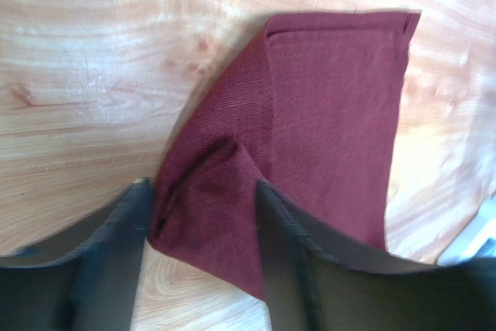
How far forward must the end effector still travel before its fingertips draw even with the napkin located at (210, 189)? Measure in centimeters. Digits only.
1.3

